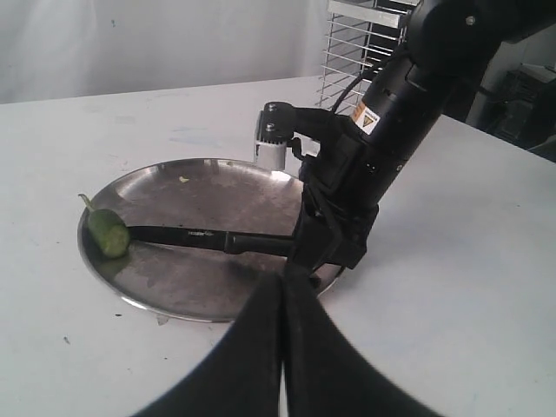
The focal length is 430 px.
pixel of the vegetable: <107, 233>
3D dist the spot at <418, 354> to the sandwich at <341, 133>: not in the image
